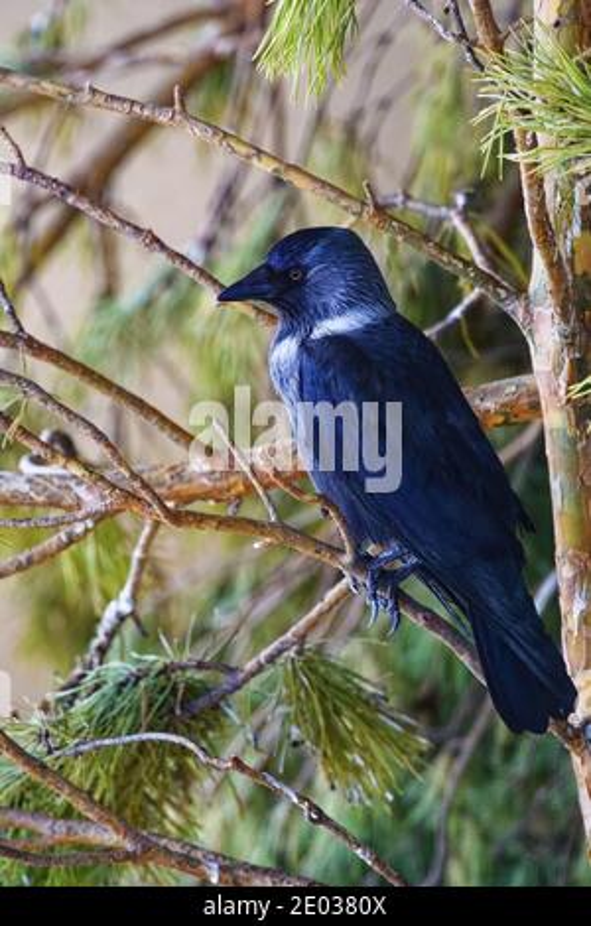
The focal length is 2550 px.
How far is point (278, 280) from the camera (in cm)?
159.7
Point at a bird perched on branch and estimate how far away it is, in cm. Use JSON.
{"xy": [432, 450], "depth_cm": 143.1}
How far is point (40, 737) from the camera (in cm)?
143.2
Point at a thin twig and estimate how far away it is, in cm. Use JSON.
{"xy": [257, 777], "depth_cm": 130.3}
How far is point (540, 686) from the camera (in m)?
1.316
